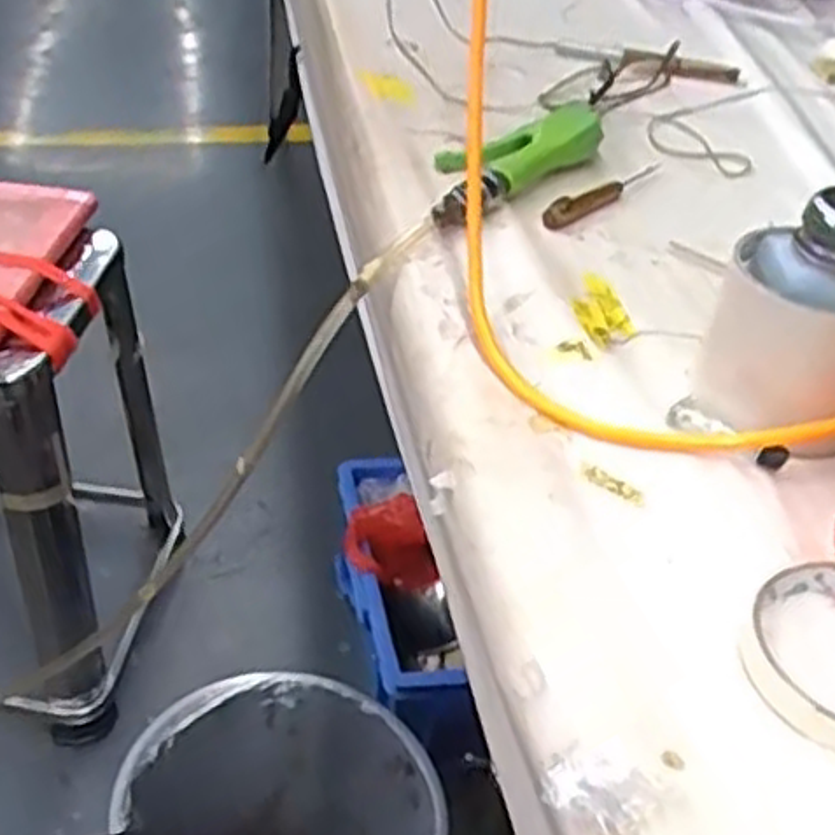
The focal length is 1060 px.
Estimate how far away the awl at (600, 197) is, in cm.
65.2
